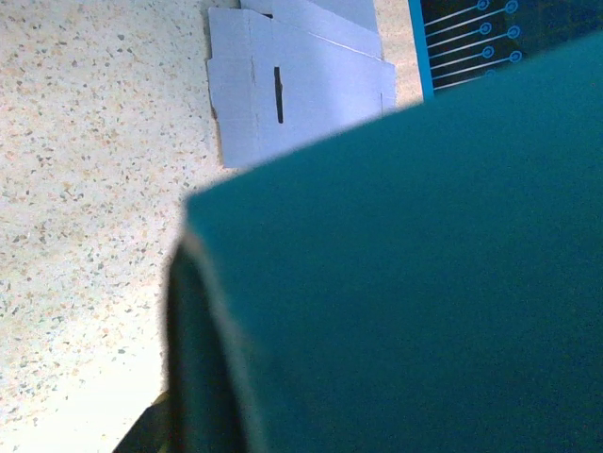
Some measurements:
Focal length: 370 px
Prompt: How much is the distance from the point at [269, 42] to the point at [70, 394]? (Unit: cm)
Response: 30.0 cm

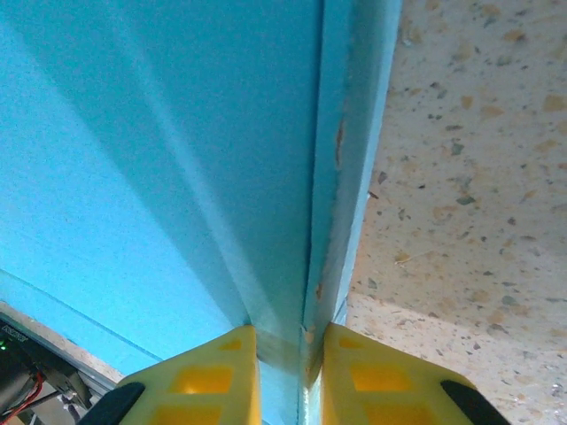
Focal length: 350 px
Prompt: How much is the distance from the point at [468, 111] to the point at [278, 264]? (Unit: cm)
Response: 4.9 cm

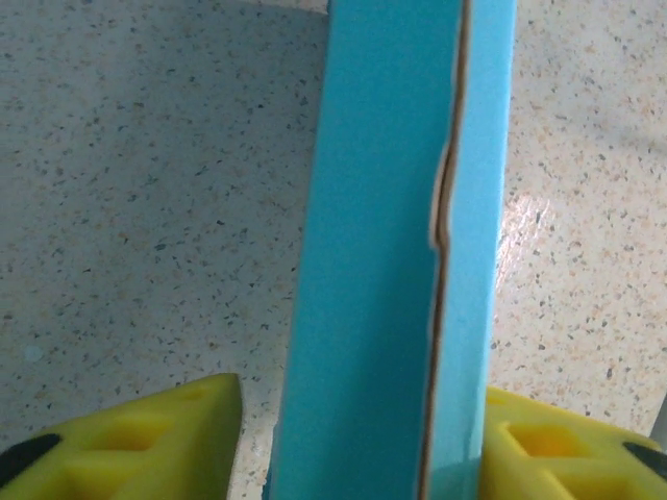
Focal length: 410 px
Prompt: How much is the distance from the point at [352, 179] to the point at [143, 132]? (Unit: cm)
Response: 15.8 cm

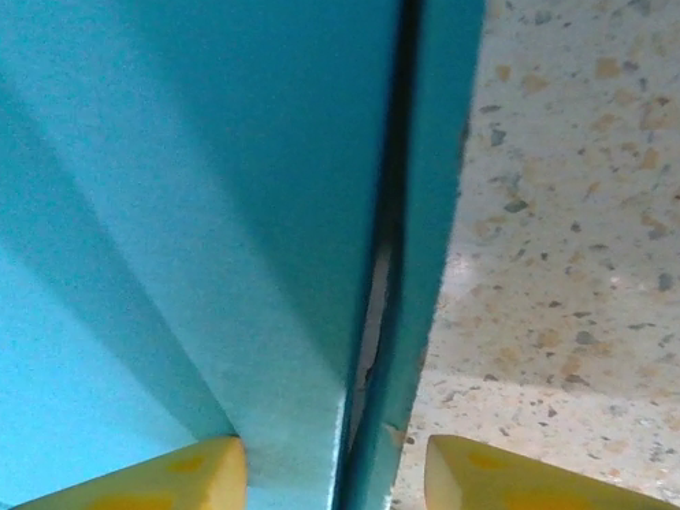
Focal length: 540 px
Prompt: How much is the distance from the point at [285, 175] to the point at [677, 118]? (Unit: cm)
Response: 5.4 cm

